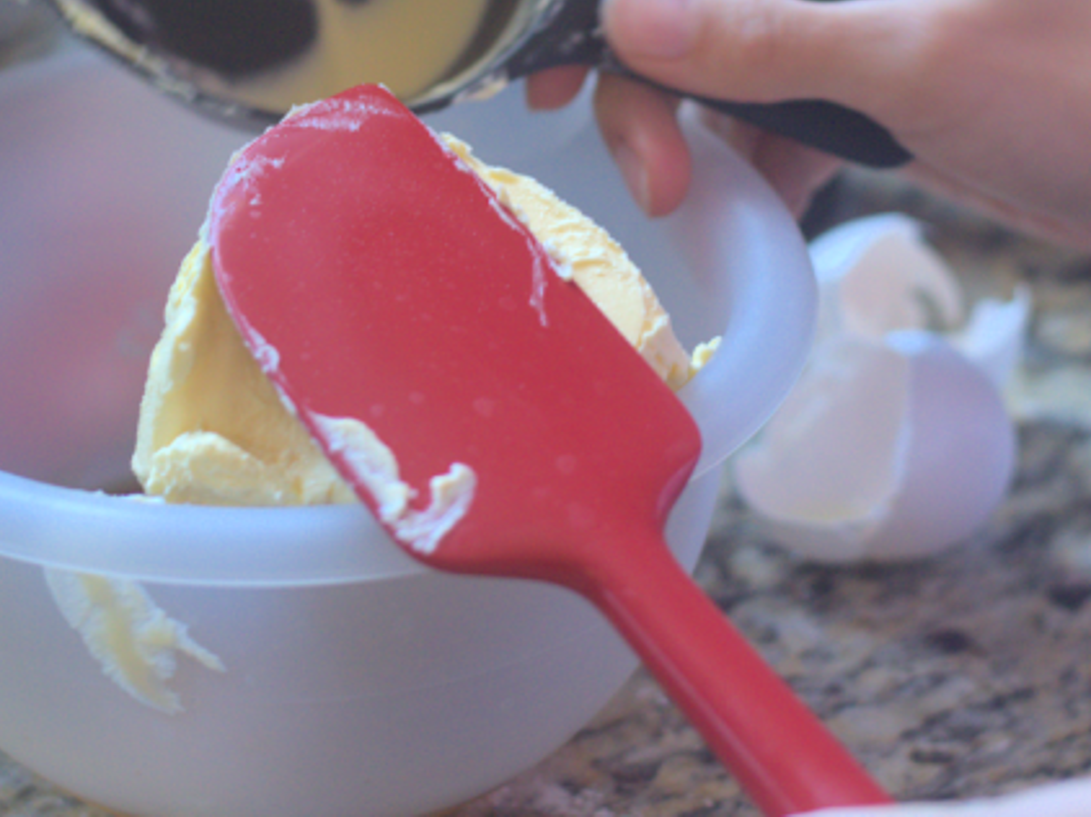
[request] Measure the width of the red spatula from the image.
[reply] approximately 0.05 m
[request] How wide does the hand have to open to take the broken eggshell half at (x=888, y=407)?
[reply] approximately 0.05 m
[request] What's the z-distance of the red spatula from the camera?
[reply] approximately 0.40 m
